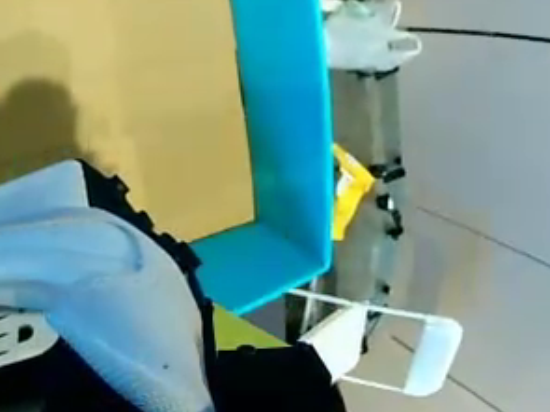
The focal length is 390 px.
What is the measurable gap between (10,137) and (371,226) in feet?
6.13

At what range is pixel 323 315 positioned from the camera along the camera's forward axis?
1984 millimetres

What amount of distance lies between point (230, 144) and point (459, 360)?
1.93 metres

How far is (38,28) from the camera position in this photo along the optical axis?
0.28 metres

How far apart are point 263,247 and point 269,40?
0.727ft

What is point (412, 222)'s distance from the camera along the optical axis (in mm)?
1892

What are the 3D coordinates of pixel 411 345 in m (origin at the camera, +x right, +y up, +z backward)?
(0.810, -0.803, -2.078)

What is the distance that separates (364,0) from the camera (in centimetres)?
139.2

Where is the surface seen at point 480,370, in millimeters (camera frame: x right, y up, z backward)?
(1075, -834, -1678)

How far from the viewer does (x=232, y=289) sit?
14.80 inches

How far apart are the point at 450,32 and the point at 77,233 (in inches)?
58.78

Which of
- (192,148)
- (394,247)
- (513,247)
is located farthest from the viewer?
(394,247)

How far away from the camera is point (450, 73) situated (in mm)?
1341

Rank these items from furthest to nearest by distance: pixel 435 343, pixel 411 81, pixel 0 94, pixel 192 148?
pixel 411 81
pixel 435 343
pixel 192 148
pixel 0 94

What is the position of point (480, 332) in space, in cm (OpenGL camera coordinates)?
(101.8, -62.1, -165.6)

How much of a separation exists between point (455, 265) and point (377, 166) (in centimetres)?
61.0

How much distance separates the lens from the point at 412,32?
139.8cm

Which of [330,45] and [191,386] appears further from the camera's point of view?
[330,45]

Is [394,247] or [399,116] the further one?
[394,247]

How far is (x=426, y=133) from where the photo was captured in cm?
159.3

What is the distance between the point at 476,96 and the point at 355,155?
632 millimetres

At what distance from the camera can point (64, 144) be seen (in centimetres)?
33.5

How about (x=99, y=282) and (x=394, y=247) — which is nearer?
(x=99, y=282)
